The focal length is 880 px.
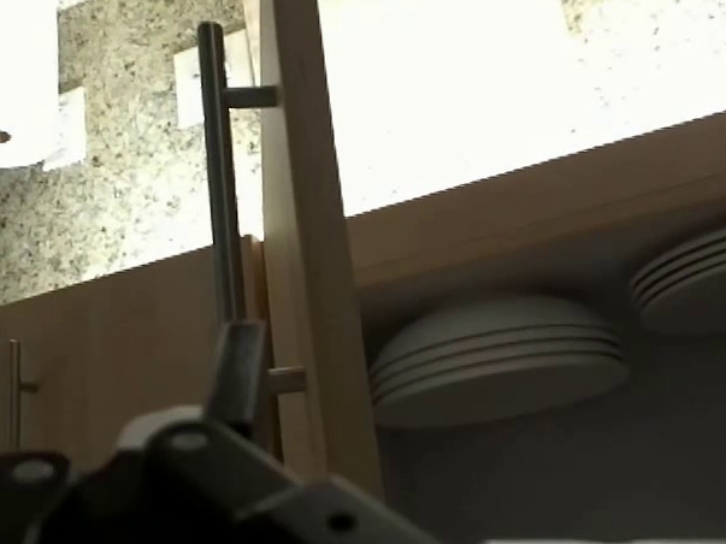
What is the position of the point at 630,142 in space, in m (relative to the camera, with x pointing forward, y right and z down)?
(0.653, 0.196, -0.095)

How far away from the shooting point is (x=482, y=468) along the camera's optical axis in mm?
753

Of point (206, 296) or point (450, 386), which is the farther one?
point (206, 296)

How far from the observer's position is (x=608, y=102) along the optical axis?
99.2 cm

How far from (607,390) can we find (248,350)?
57.6cm

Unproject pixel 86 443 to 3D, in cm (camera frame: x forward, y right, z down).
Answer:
(75.9, -23.9, 14.8)

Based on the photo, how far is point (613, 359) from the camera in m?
0.635

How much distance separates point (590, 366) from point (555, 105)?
0.429 m

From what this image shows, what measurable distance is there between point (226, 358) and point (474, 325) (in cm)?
52.3

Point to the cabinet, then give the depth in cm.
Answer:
[554, 187], 66.3 cm

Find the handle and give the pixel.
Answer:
(220, 169)

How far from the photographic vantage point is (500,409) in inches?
26.97

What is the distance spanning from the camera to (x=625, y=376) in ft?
2.158

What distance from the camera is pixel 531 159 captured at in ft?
3.224

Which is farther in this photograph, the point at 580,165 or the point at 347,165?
the point at 347,165

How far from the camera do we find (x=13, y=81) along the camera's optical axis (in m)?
1.097

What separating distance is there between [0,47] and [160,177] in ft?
0.837

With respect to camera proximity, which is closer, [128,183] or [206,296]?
[206,296]

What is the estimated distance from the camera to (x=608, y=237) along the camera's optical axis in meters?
0.638
